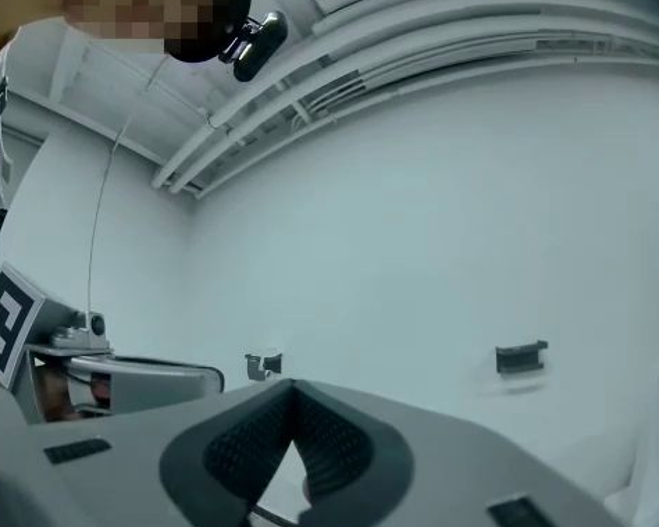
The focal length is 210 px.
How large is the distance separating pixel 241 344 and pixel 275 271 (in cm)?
50.2

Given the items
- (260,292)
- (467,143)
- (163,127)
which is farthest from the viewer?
(163,127)

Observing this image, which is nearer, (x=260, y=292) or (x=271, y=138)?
(x=260, y=292)

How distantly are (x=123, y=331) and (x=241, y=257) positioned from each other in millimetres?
1112

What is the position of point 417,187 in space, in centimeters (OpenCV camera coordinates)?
(41.8, -35.7, 94.6)

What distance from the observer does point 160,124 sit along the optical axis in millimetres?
1288

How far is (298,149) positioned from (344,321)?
1206 mm

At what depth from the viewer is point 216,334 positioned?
50.03 inches

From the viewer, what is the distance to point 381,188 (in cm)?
102.6

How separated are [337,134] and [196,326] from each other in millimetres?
1733

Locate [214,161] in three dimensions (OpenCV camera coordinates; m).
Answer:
(-1.166, -1.089, 1.882)

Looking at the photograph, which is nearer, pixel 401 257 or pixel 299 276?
pixel 401 257

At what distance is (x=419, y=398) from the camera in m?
0.706

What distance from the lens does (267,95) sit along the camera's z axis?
1.284 metres

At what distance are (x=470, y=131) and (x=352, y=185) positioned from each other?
679 millimetres

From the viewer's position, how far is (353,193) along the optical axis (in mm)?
1089

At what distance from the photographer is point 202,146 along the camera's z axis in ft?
5.195

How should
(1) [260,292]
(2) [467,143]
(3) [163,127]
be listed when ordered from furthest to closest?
1. (3) [163,127]
2. (1) [260,292]
3. (2) [467,143]

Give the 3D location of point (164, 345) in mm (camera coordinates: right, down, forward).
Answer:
(-1352, 682, 1340)

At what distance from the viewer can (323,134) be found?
52.03 inches

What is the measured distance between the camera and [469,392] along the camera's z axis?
63.8cm

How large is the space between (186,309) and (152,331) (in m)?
0.350

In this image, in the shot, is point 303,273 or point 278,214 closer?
point 303,273
